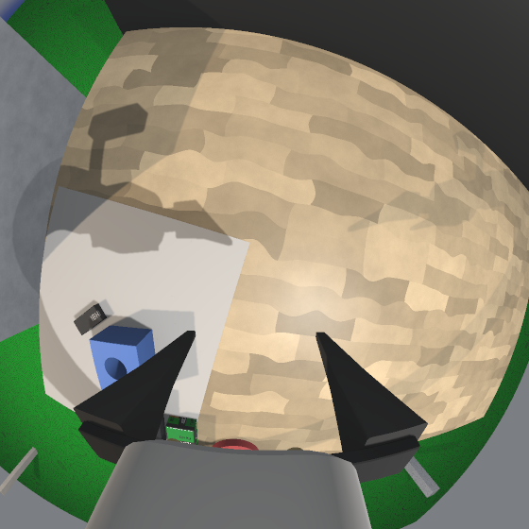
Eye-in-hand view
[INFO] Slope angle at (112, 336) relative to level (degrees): 90
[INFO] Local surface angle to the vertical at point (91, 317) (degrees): 90
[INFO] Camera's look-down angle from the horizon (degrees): 82
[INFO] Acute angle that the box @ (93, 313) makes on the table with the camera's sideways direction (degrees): 31
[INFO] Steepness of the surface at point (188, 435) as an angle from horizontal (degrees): 0
